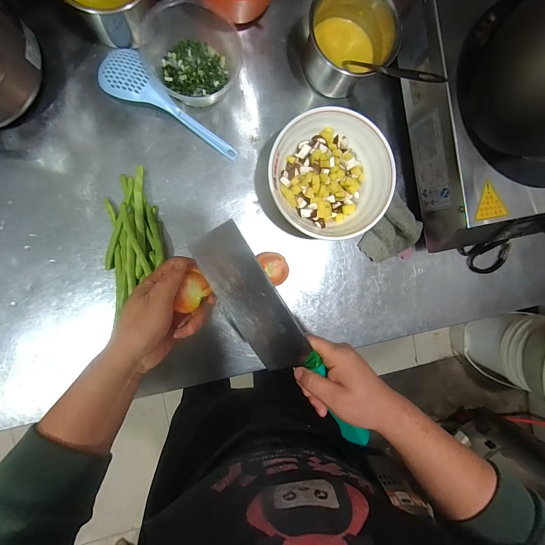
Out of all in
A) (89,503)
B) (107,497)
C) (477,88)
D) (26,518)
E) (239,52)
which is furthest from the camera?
(107,497)

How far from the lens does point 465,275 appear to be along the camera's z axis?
564 millimetres

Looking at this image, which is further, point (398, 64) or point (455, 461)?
point (398, 64)

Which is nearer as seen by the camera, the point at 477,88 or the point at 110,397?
the point at 110,397

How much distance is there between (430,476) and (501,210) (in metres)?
0.36

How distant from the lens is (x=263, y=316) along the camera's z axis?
1.094ft

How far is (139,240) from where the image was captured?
1.449ft

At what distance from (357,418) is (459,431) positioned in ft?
4.54

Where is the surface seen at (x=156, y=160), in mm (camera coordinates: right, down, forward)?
(-189, -184, 460)

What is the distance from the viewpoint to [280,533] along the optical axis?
8.87 inches

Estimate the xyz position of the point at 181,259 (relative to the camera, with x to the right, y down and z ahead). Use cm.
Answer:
(-11.0, -1.7, 34.6)

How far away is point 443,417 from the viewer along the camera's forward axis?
4.767 feet

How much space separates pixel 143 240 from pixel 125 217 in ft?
0.14

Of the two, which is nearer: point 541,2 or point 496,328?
point 541,2

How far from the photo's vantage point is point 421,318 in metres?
0.56

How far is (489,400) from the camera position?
149.7cm

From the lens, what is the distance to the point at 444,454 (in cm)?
30.8

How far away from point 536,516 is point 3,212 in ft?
2.48

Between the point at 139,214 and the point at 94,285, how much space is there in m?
0.14

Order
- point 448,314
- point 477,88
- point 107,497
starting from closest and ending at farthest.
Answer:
point 477,88
point 448,314
point 107,497

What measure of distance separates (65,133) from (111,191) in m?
0.11

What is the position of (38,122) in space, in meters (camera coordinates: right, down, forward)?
(-0.361, -0.232, 0.431)

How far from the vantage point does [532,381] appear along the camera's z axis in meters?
1.07
